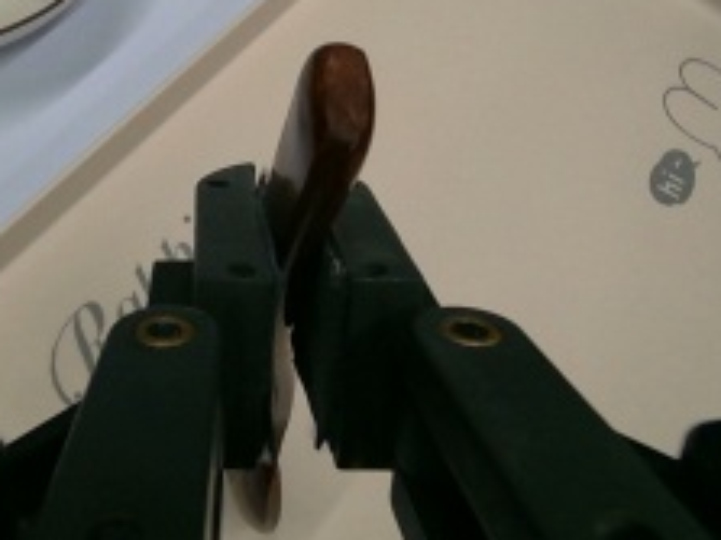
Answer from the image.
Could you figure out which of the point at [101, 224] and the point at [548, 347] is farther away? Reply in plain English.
That's the point at [548, 347].
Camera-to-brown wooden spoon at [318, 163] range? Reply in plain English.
The depth is 0.084m.
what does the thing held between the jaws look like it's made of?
brown wood, it seems
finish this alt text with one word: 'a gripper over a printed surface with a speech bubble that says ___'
hi
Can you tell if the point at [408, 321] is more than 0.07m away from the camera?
yes
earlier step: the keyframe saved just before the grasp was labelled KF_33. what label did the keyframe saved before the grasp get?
it was labelled KF_33.
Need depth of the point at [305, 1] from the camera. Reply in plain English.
Roughly 0.303m from the viewpoint.
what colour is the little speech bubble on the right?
the speech bubble is grey.
